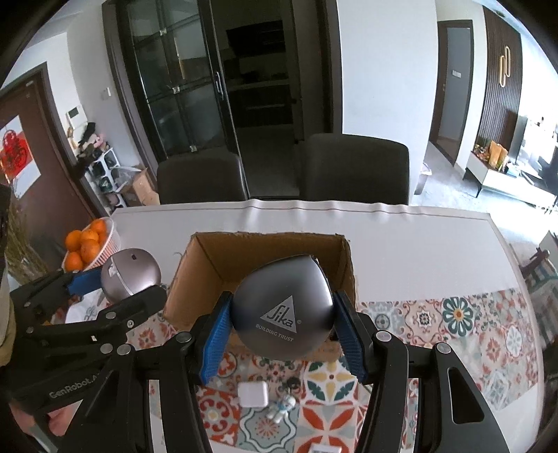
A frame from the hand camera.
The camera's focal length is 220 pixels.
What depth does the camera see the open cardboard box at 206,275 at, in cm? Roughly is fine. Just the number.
36
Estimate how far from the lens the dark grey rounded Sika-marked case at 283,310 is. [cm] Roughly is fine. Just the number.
9
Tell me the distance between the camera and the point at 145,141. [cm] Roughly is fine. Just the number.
138
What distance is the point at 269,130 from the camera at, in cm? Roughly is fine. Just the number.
296
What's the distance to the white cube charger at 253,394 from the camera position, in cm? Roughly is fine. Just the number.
26
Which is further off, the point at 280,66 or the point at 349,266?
point at 280,66
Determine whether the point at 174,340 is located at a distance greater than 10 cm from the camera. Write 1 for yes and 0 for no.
0
